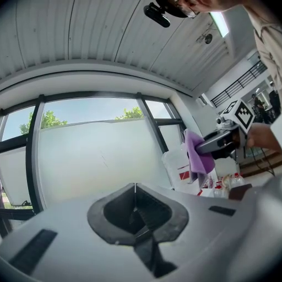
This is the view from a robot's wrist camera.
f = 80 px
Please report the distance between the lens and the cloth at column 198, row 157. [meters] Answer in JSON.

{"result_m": 0.204}

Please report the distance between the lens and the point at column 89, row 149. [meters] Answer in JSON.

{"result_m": 0.847}

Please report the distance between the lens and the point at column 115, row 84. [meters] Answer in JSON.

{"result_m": 1.157}

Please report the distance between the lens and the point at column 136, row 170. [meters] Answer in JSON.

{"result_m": 1.032}

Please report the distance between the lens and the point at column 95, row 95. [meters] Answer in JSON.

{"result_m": 1.114}

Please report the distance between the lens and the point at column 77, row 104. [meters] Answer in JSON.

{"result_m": 0.968}

